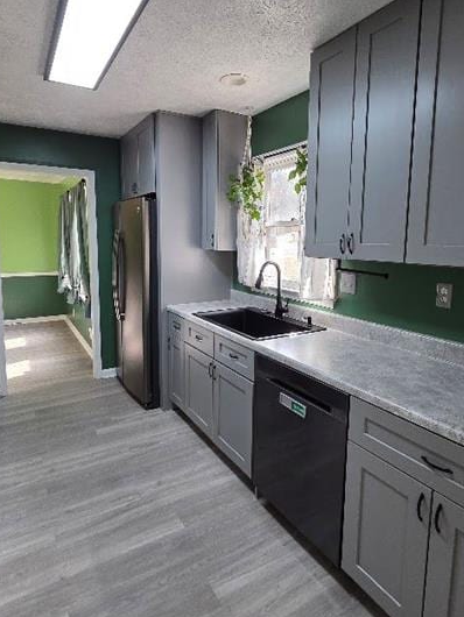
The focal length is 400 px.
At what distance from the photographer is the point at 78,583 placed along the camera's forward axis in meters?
1.79

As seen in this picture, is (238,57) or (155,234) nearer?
(238,57)

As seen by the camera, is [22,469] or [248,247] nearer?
[22,469]

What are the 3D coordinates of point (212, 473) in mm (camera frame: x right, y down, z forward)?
(-126, 1057, 2597)

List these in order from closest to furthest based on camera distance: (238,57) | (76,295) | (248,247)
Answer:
(238,57) < (248,247) < (76,295)

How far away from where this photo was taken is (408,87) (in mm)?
1601

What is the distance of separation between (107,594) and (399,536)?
1.23 meters

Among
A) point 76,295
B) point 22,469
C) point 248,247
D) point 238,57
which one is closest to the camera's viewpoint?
point 238,57

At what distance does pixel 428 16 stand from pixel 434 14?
0.07 feet

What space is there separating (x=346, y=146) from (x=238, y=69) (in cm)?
87

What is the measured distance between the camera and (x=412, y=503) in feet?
4.53

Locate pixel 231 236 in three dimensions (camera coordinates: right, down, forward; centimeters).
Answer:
(-1, -59, 323)

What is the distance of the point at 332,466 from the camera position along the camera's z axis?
1713 millimetres

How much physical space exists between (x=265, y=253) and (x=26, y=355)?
353cm

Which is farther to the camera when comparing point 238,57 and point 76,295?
point 76,295

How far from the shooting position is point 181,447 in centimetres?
290

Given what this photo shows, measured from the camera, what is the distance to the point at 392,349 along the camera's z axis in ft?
6.83

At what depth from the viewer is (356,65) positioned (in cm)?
181

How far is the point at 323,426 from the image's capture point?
174cm

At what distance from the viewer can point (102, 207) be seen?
3979 mm

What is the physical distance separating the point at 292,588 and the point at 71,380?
313 cm

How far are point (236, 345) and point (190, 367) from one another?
2.44 feet

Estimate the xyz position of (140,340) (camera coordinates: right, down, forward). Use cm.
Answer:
(-79, 27, 343)
